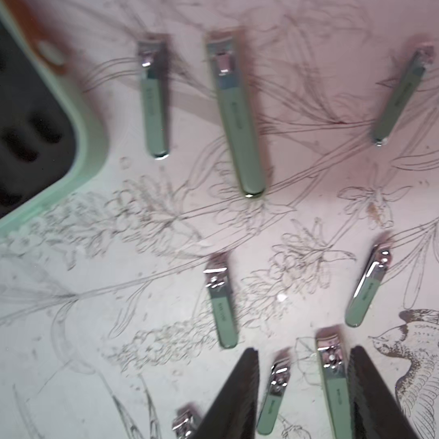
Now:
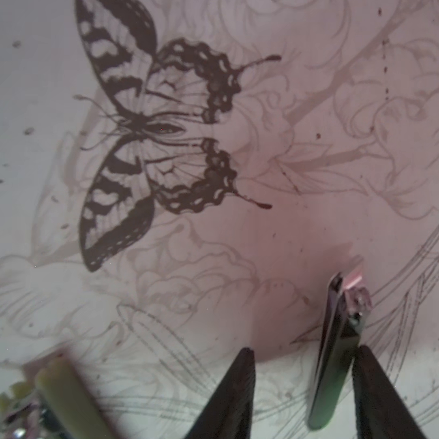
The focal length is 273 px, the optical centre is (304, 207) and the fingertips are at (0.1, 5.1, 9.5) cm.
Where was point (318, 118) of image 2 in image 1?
out of view
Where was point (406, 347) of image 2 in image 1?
[438, 113]
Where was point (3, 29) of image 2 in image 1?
out of view
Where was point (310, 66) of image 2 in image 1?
out of view
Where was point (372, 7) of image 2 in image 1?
out of view
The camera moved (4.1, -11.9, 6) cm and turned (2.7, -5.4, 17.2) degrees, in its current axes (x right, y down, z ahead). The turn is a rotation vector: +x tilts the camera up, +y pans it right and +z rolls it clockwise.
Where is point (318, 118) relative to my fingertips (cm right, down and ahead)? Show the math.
In image 1: out of view, so can't triangulate
Depth by eye: about 9.2 cm
Right of the camera: about 0.5 cm
Down from the camera: about -2.8 cm
From the fingertips = (right, down, depth) - fingertips = (0.5, -2.8, 9.2) - (0.1, 5.1, 9.5) = (0.4, -7.9, -0.3) cm
Between the fingers? no
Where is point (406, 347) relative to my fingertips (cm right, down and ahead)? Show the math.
In image 1: (438, 113)
Lens distortion: small
Without the rotation = (438, 113) rotated by (-2.7, 5.4, -17.2) degrees = (435, 83)
Shift in y = 83 - 347 = -264 px
Pixels from centre = 83 - 207 = -124 px
Depth = (focal length * move down - pixels from centre * move ahead) / shift = (273 * (-11.9) - (-124) * 6) / (-264) = (-3248.7 - (-744)) / (-264) = -2504.7 / (-264) = 9.5 cm
Right of the camera: about 3.6 cm
Down from the camera: about 4.5 cm
From the fingertips = (right, down, depth) - fingertips = (3.6, 4.5, 9.5) - (0.1, 5.1, 9.5) = (3.5, -0.6, 0.0) cm
Between the fingers? maybe
